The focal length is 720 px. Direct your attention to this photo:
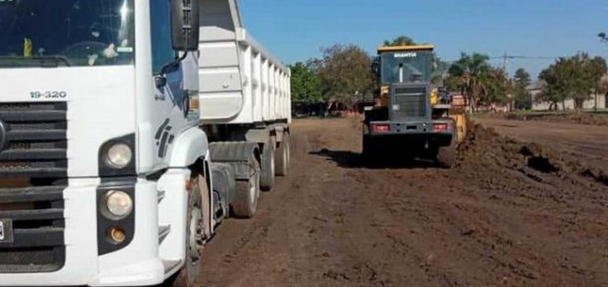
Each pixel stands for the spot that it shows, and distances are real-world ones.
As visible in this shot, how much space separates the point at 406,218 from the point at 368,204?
5.89 feet

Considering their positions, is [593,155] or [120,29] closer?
[120,29]

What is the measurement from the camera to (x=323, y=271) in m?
7.62

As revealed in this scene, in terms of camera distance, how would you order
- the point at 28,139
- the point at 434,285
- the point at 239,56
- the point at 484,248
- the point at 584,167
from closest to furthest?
the point at 28,139
the point at 434,285
the point at 484,248
the point at 239,56
the point at 584,167

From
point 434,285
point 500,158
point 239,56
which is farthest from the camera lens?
point 500,158

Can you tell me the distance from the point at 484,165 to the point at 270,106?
23.8ft

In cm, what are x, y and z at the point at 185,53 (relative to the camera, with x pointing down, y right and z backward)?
(-79, -105, -629)

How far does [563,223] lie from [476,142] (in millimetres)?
14336

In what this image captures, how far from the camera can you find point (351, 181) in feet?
54.0

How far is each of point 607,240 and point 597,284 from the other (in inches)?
91.9

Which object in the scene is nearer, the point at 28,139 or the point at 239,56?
the point at 28,139

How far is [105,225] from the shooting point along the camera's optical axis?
548 centimetres

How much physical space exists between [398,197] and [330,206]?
158 centimetres

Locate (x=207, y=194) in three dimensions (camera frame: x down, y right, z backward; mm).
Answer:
(537, -1032, -7636)

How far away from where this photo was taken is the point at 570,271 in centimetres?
746

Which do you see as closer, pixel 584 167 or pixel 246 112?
pixel 246 112

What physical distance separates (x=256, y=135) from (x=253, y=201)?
1.71m

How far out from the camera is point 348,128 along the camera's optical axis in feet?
152

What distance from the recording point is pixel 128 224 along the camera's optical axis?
551 centimetres

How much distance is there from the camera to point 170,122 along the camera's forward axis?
649 centimetres

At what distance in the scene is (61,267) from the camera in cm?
551

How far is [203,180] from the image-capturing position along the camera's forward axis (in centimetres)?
755

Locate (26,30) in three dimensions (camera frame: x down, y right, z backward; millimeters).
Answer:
(-891, -2192, -5588)
